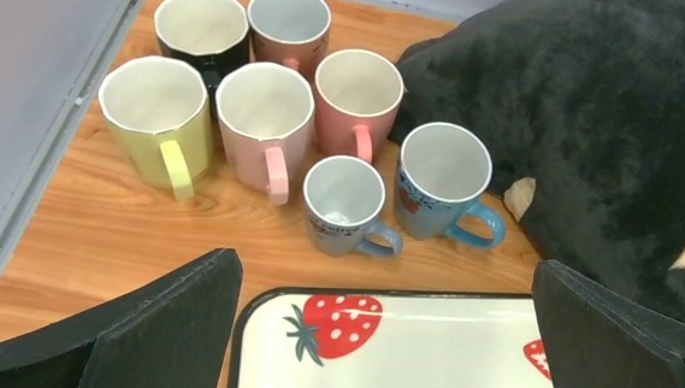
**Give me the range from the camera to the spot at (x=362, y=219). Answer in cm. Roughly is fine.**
That's 46 cm.

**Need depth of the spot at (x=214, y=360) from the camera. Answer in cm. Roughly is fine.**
That's 14 cm.

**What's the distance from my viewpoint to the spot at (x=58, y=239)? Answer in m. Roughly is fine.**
Depth: 0.49 m.

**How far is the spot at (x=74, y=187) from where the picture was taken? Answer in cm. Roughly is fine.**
About 52 cm.

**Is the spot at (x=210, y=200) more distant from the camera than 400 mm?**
Yes.

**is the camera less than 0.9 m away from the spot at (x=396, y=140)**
Yes.

